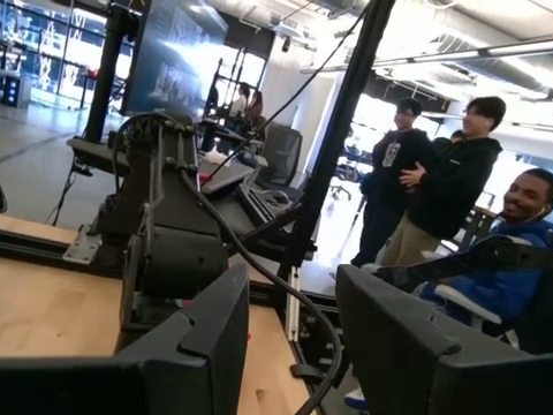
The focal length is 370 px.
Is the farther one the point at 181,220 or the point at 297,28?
the point at 297,28

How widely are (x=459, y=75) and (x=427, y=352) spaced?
222.16 inches

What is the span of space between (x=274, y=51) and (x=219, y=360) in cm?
525.1

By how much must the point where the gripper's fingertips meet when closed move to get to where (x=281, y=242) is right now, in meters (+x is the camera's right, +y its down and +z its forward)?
(0.008, 0.075, 0.907)

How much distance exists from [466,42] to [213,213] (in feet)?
15.097

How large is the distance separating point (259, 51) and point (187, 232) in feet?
16.658

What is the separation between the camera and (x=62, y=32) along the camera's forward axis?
4509mm

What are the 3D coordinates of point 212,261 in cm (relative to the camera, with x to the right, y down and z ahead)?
(-5.1, 4.3, 29.4)

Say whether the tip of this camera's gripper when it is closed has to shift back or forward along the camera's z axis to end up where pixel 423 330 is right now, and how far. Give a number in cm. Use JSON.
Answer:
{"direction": "back", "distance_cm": 4.3}

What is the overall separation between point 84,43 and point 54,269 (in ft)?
15.984

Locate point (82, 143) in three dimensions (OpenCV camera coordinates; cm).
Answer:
(-57.9, -19.0, 108.4)

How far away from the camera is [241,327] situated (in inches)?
3.36

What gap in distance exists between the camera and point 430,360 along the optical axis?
0.197 feet

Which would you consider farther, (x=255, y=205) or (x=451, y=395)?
(x=255, y=205)

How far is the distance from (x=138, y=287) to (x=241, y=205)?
974 millimetres

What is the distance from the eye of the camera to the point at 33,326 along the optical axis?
0.527 m

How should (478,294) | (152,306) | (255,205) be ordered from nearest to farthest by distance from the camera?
(152,306), (255,205), (478,294)

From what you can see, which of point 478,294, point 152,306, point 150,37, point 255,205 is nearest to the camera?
point 152,306

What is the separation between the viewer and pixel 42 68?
4.577 metres

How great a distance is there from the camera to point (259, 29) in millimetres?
4869

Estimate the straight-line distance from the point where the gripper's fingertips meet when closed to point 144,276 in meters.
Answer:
0.193

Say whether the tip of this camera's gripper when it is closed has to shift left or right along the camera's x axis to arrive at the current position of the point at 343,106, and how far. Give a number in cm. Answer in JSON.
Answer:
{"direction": "right", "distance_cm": 12.4}

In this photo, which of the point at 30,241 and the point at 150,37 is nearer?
the point at 30,241

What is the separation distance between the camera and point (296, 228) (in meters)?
0.790

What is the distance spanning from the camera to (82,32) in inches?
178.55

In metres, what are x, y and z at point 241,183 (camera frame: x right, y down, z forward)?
(-0.135, -0.089, 1.418)

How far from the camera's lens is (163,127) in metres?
0.416
